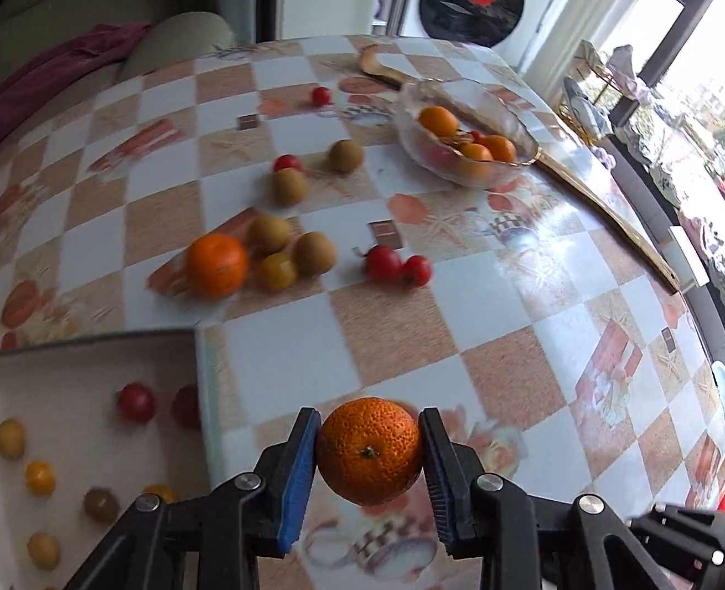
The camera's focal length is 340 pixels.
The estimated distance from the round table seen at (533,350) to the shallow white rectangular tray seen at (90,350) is 280 mm.
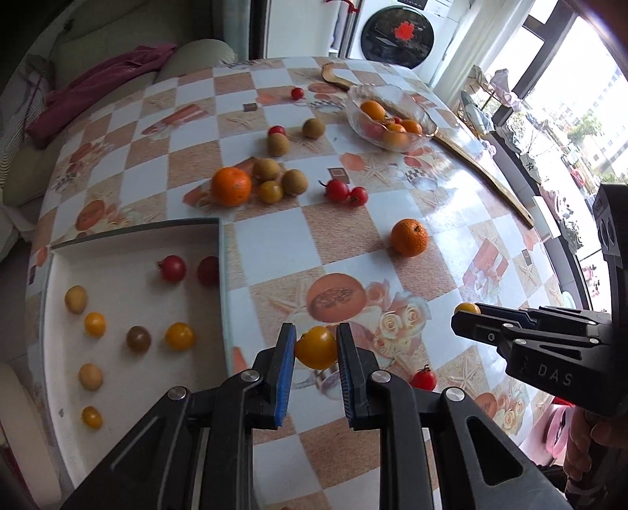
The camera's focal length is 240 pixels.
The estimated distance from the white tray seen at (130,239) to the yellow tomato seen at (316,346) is 186 mm.
